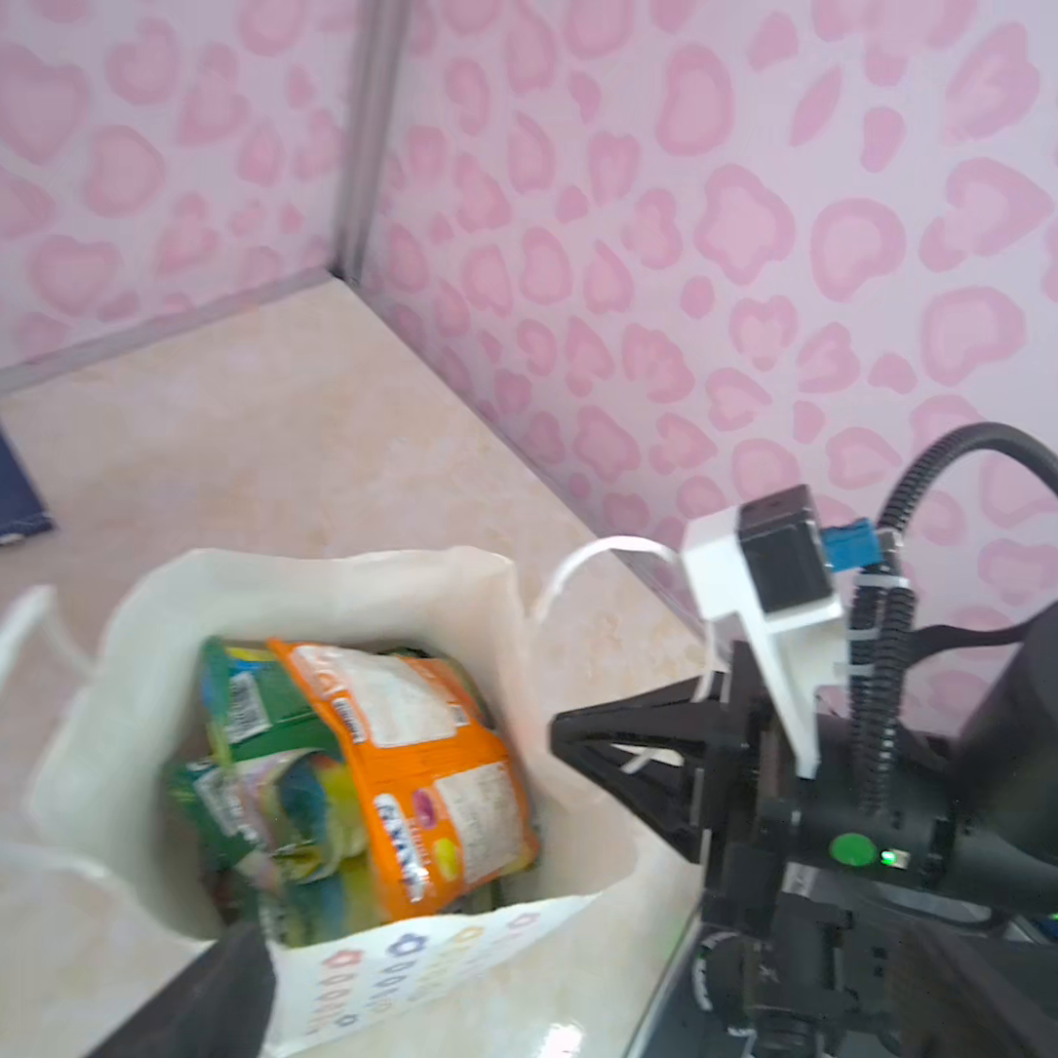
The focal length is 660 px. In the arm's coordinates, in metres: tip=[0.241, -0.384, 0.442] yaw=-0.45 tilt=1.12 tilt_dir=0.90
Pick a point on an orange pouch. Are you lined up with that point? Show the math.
Orange pouch: pixel (430, 765)
Spot straight below the gripper: (298, 1048)
Offset right in the image ≈ 0.017 m
Offset up in the image ≈ 0.098 m
Image right, in the arm's axes = (cos(yaw), sin(yaw)) = (cos(-0.45), sin(-0.45)) = (0.900, -0.435)
Image up, in the arm's axes = (-sin(yaw), cos(yaw)) = (0.435, 0.900)
Move = offset right × image right + offset up × image up = 0.017 × (0.900, -0.435) + 0.098 × (0.435, 0.900) = (0.058, 0.081) m
Target = tip + move = (0.241, -0.384) + (0.058, 0.081) = (0.299, -0.303) m
Length of the move = √(0.058² + 0.081²) = 0.100 m
Lined up (within 0.02 m)? 0.100 ≥ 0.02, so no
